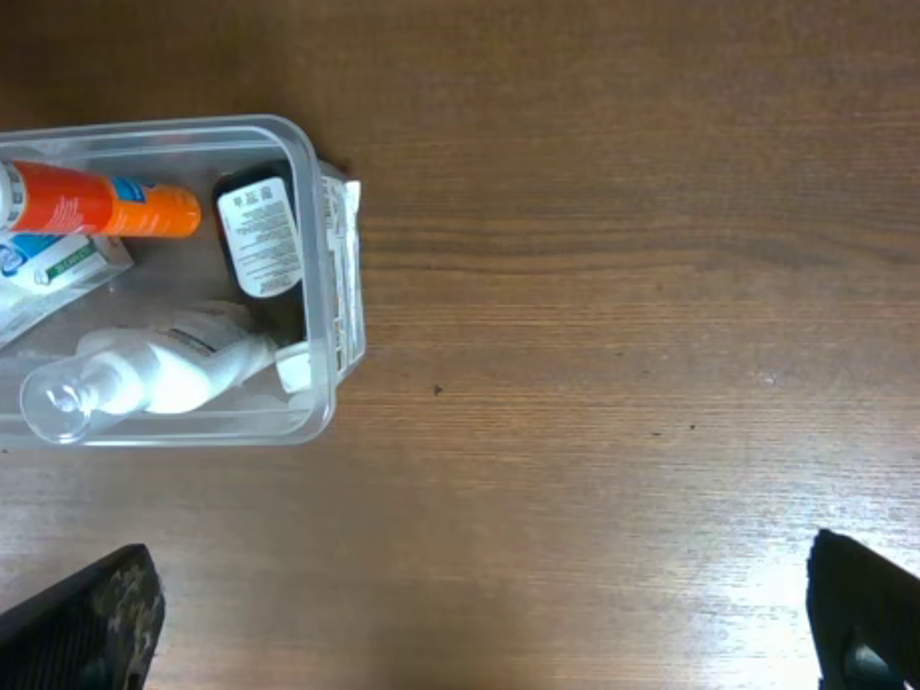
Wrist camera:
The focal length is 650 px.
From the hand's current position, the white Calamine lotion bottle at [157, 372] is to the left.
Taken left-right from the claw, the white label at [255, 213] is located 99 millimetres left.
